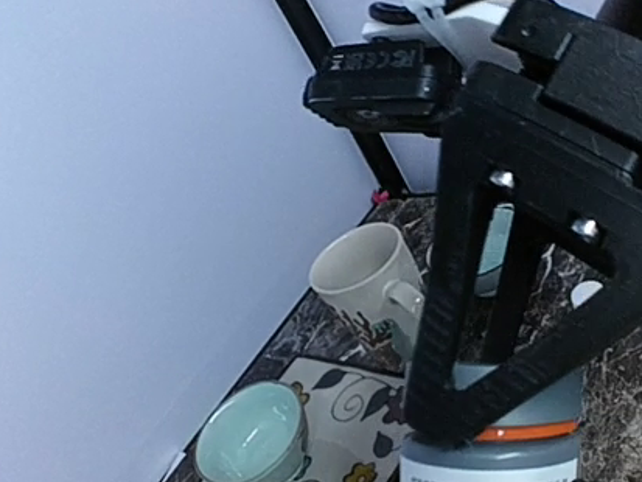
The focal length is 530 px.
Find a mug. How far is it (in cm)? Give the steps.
Location: (380, 302)
Endpoints: (346, 320), (413, 258)
Size in the image = √((413 − 346)² + (320 − 258)²) = 91 px
Real size ≈ 8.0 cm
Distance = focal length × real size / size in the image = 530 × 8.0 / 91 = 46.6 cm
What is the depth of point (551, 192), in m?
0.10
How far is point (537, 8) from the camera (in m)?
0.11
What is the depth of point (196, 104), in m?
0.65
